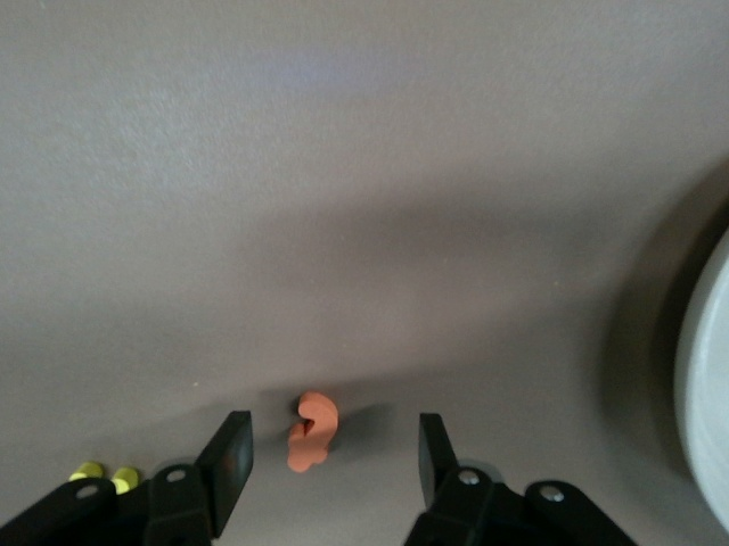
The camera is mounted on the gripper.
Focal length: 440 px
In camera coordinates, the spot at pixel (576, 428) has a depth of 18.2cm.
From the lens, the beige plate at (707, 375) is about 15.5cm away.
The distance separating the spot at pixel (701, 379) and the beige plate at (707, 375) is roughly 0.9cm.
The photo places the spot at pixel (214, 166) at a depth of 15.8cm.
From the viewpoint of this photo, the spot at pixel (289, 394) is 17.6cm away.
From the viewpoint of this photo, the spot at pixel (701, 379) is 14.9cm away.
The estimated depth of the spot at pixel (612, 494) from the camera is 18.8cm.
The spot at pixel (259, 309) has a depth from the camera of 16.9cm.
